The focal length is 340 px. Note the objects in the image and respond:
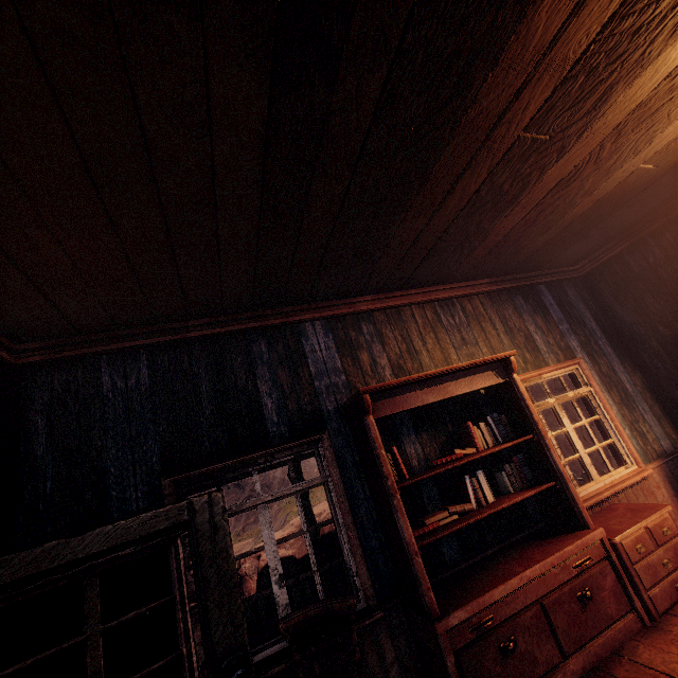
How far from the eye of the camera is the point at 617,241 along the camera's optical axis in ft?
17.1

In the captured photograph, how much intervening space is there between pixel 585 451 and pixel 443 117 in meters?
4.42

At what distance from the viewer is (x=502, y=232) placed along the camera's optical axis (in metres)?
3.94

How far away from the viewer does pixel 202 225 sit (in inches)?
97.1

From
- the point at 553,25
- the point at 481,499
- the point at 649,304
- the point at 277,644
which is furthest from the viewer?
the point at 649,304

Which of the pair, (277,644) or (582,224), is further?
(582,224)

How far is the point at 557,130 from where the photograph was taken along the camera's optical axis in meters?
2.69

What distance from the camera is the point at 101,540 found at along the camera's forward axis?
6.86ft

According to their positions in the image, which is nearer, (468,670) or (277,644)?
(468,670)

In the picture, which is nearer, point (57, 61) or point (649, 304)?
point (57, 61)

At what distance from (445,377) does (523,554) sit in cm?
181

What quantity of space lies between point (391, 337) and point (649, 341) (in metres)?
4.10

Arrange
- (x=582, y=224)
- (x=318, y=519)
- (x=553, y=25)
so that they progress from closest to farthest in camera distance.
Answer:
(x=553, y=25) → (x=582, y=224) → (x=318, y=519)

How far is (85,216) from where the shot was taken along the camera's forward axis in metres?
2.12

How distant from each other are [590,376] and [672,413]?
1449 mm

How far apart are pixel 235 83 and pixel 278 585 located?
12.0ft

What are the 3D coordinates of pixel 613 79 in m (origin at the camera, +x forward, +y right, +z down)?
(2.39, 1.94, -1.83)

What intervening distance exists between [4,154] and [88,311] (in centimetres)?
157

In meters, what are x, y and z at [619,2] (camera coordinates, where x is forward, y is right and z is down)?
(1.90, 1.57, -1.89)

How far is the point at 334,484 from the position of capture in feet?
11.0

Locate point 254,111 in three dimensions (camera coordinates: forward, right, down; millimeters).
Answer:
(1845, -458, -1237)

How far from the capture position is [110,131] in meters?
1.72

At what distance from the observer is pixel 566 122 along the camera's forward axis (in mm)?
2629
